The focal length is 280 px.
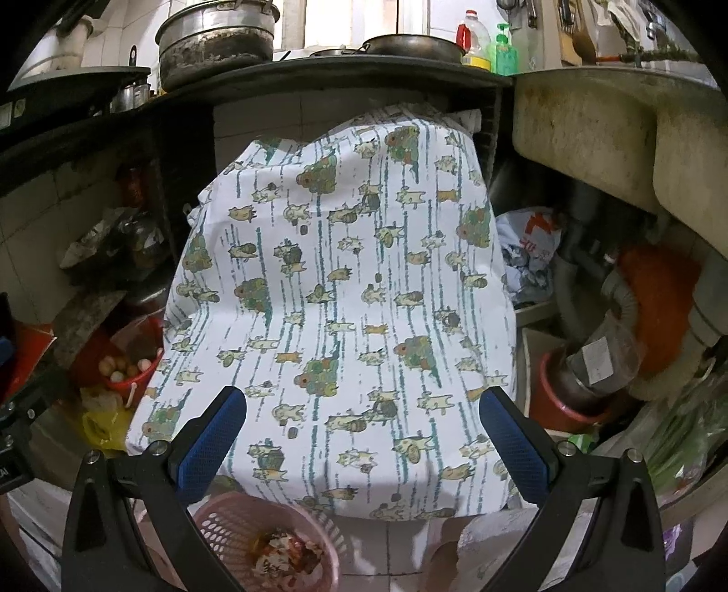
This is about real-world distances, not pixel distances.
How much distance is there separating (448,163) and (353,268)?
26.1cm

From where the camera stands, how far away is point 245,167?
0.395 metres

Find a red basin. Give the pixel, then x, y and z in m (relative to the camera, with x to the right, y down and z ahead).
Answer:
(556, 404), at (0.337, 0.170, 0.385)

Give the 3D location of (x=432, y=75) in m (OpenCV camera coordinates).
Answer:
(0.131, -0.444, 0.387)

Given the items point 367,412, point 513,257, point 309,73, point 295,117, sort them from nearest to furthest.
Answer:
point 367,412
point 309,73
point 513,257
point 295,117

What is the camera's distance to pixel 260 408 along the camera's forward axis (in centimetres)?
35.1

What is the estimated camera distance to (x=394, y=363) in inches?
16.90

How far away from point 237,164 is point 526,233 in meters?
0.602

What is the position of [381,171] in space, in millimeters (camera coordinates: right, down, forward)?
(30, -233, 444)

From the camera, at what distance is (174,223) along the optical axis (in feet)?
1.927

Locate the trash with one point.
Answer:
(281, 557)

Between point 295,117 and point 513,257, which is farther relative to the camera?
point 295,117

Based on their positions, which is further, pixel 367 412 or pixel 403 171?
pixel 403 171

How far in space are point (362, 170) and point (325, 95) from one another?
44.4cm

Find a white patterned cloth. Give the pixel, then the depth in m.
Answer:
[346,295], 0.515 m

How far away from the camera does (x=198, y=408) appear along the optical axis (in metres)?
0.337

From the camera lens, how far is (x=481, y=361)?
0.439m

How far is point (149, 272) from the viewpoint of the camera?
534 millimetres

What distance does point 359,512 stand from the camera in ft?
0.955

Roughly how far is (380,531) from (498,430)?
0.571 m
